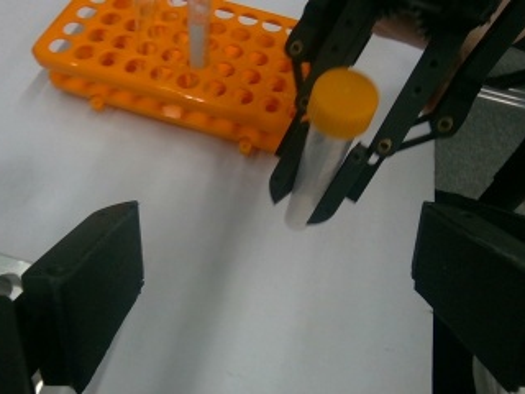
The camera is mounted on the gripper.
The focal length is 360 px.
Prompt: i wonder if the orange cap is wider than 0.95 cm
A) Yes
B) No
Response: A

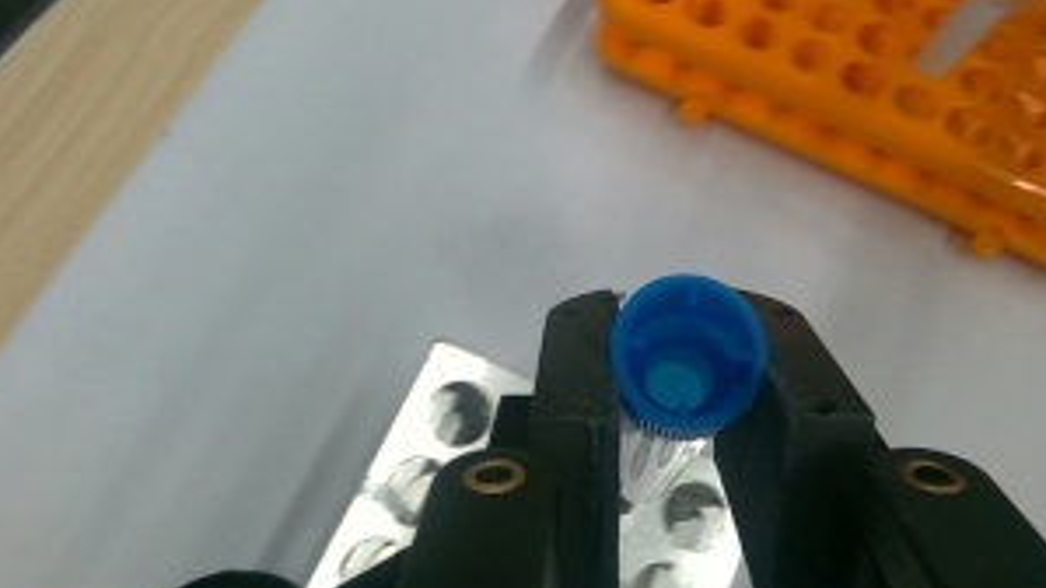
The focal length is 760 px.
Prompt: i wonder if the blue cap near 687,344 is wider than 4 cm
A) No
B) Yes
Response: A

